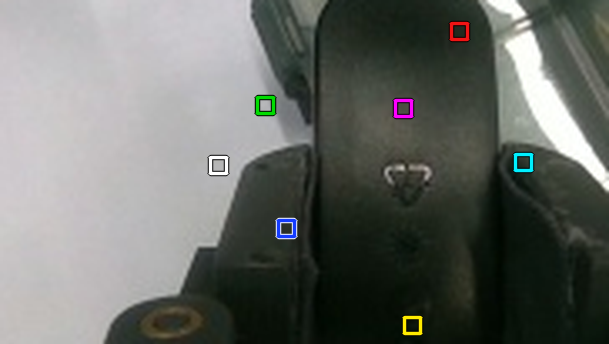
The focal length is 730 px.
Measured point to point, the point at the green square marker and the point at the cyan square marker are 12.2 cm apart.
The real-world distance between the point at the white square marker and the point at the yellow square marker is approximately 12.6 cm.
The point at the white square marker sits 20.4 cm from the camera.
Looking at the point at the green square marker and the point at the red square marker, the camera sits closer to the point at the red square marker.
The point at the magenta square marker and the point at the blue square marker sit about 2.5 cm from each other.
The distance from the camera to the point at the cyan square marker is 9.2 cm.
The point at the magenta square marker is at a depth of 9.4 cm.
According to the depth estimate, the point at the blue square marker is 8.0 cm from the camera.
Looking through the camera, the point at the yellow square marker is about 8.5 cm away.
